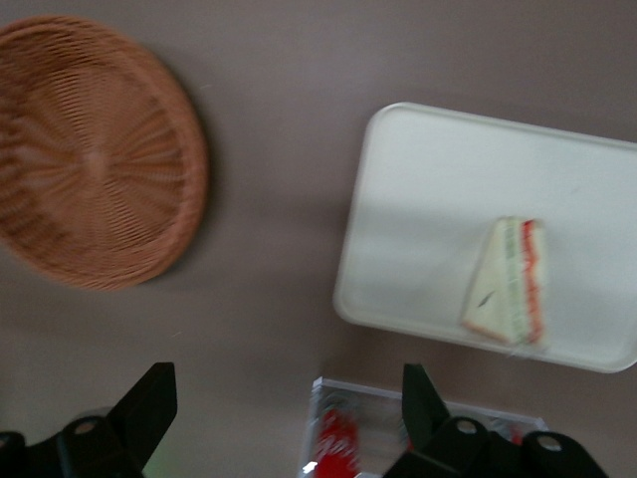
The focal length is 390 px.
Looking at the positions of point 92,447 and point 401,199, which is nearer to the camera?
point 92,447

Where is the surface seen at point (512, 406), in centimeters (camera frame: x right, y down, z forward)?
(25.8, 21.9, 51.8)

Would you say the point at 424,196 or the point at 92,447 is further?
the point at 424,196

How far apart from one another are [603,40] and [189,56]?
0.43m

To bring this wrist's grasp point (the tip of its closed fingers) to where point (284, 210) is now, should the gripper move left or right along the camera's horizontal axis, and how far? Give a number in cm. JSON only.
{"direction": "left", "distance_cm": 3.3}

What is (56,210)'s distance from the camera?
1.588ft

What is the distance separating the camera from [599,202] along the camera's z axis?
427 mm

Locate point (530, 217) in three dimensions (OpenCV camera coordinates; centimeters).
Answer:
(23.9, -3.1, 44.0)

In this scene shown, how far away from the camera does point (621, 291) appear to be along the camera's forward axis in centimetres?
45.4

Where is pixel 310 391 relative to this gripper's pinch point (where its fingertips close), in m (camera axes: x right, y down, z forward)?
(-0.004, 0.156, 0.380)

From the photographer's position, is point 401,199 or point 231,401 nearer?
point 401,199

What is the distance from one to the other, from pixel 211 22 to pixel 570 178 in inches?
16.87

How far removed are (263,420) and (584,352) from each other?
1.453 ft

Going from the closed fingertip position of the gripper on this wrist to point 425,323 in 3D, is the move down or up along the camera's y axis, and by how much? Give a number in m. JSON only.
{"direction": "down", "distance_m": 0.048}

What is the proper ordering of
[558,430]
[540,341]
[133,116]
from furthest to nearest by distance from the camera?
[558,430], [540,341], [133,116]

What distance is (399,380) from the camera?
1.717ft

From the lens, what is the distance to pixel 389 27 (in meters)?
0.40

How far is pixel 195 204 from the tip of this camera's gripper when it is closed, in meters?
0.30

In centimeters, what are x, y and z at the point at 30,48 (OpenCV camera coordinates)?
(-30.4, -20.5, 40.3)

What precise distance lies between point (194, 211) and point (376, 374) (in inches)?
12.56

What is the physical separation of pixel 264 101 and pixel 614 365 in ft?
1.76

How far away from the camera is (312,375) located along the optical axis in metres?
0.54

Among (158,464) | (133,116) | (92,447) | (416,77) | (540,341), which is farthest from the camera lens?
(158,464)

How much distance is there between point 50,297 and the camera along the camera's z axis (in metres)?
0.54

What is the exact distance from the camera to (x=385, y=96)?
16.56 inches

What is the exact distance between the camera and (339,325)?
508 mm

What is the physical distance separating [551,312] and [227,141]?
442mm
